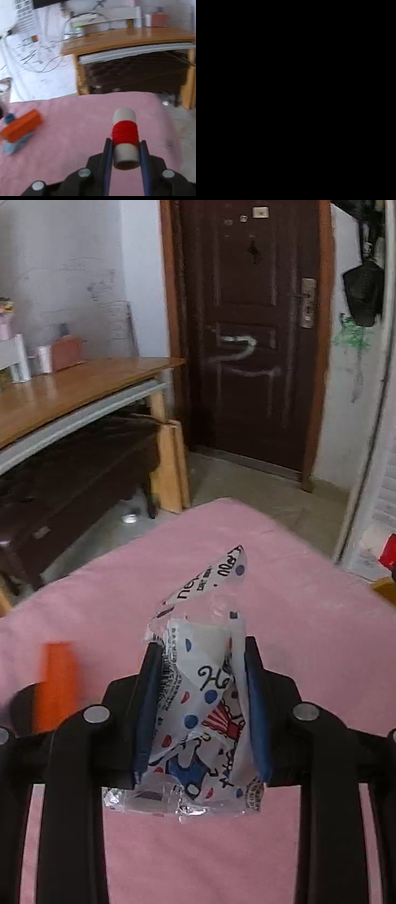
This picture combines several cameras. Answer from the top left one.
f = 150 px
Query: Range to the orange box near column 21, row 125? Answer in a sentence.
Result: The range from the camera to the orange box near column 21, row 125 is 27.4 centimeters.
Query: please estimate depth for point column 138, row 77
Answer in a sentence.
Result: In this image, the depth of point column 138, row 77 is roughly 107.1 centimeters.
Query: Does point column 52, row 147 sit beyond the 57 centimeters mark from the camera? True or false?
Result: false
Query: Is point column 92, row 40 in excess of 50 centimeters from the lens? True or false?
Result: true
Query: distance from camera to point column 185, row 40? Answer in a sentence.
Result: The distance between the camera and point column 185, row 40 comes out to 100.8 centimeters.
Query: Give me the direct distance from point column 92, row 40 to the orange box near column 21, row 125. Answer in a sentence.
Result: The distance separating point column 92, row 40 and the orange box near column 21, row 125 is roughly 99.5 centimeters.
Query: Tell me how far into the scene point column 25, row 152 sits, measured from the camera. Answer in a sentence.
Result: Seen from the camera, point column 25, row 152 lies at a depth of 25.4 centimeters.
